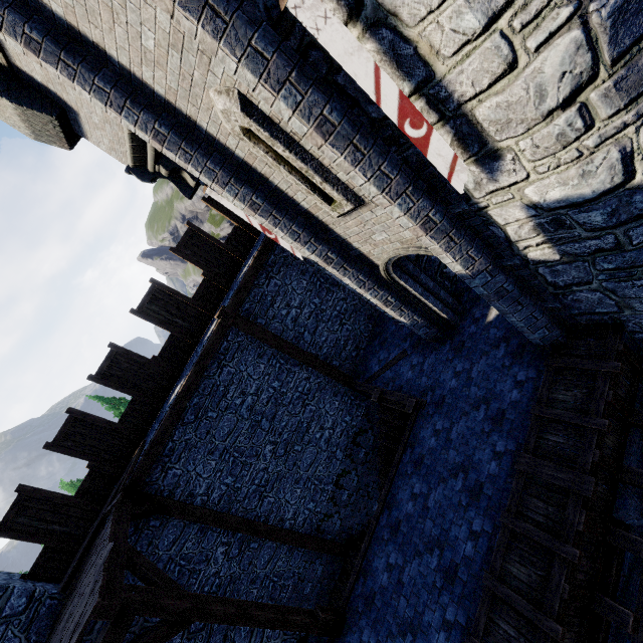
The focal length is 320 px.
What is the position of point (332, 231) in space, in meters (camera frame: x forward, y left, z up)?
(7.01, -0.23, 1.96)

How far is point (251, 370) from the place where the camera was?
9633 mm

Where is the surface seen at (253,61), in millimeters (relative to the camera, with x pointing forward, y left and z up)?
(3486, 735, 2816)

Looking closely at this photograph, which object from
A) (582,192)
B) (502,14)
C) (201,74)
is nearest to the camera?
(502,14)

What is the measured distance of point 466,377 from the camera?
765 cm

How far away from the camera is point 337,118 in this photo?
3836 mm

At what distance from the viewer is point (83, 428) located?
334 inches

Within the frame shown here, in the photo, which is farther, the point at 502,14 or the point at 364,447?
the point at 364,447

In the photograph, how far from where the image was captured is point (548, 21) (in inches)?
106

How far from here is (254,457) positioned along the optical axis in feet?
31.7

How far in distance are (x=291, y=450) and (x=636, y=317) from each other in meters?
8.91

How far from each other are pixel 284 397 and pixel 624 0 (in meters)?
9.72

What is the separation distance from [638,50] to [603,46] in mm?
331

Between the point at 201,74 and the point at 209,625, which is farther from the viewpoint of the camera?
the point at 209,625

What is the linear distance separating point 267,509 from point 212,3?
1114 cm

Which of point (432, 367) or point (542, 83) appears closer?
point (542, 83)

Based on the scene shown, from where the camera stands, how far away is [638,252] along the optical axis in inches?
166

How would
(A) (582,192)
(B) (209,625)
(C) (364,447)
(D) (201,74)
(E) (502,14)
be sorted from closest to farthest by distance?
(E) (502,14)
(A) (582,192)
(D) (201,74)
(B) (209,625)
(C) (364,447)

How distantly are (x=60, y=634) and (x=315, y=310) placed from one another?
877 centimetres

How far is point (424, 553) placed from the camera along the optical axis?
6.44 metres

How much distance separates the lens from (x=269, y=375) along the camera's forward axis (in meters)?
9.90

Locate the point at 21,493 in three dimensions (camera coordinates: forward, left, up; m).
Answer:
(7.88, 7.35, -4.22)

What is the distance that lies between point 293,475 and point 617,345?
8847 millimetres
